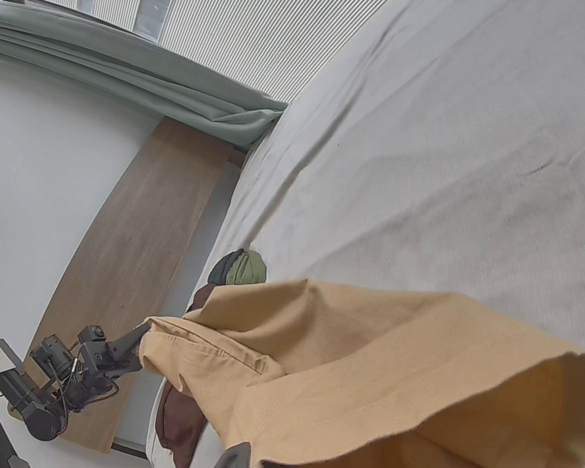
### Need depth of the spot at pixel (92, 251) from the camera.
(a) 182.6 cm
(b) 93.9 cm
b

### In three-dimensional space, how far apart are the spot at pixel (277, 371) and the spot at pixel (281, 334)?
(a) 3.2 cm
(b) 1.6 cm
a

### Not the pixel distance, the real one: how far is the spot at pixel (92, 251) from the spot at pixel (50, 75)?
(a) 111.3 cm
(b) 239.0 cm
a

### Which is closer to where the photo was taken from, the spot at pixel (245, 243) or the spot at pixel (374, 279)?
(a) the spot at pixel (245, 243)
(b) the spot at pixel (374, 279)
b

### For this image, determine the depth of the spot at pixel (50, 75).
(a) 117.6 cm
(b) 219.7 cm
a

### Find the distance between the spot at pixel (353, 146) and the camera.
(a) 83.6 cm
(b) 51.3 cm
b

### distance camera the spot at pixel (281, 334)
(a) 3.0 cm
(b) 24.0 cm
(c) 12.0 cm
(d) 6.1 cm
b

